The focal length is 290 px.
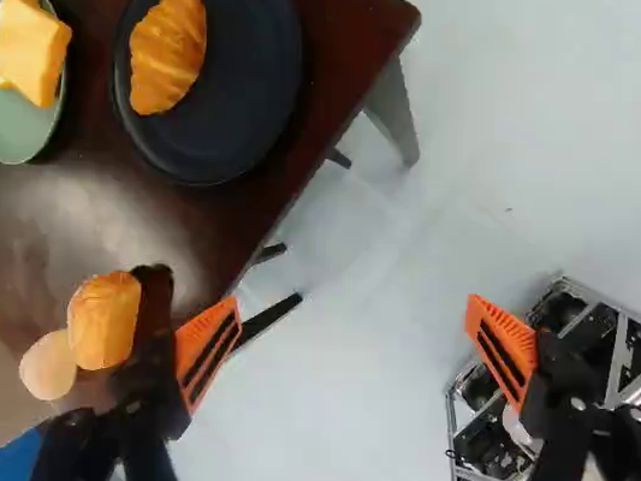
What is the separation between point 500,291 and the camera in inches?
34.48

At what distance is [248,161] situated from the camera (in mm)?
321

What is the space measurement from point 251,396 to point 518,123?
4.683 ft

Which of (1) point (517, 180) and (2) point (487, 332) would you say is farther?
(1) point (517, 180)

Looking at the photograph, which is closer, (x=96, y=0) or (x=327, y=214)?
(x=96, y=0)

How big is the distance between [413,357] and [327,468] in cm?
61.9

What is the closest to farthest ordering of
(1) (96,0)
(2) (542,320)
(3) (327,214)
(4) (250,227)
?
1. (4) (250,227)
2. (1) (96,0)
3. (2) (542,320)
4. (3) (327,214)

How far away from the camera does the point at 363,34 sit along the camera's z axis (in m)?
0.277

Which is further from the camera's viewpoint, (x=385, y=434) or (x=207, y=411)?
(x=207, y=411)

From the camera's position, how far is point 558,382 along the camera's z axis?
0.323 feet

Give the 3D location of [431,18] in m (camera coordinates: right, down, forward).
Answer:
(0.350, -0.701, 0.881)

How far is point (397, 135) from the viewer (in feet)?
1.906

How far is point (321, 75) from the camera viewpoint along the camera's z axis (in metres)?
0.295

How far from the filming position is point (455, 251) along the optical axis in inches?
36.00

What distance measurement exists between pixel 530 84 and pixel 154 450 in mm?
1120

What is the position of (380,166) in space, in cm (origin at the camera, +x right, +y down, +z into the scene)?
(20.8, -25.3, 97.0)

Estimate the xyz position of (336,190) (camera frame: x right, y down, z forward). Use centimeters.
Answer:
(6.0, -17.9, 103.0)

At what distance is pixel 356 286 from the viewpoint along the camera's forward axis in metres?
1.039

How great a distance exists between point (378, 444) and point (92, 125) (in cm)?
125.7

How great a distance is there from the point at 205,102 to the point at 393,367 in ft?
3.277

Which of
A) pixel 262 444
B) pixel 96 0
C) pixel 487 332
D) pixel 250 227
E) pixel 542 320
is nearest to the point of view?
pixel 487 332

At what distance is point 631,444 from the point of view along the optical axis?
79mm

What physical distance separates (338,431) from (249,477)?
0.542 metres
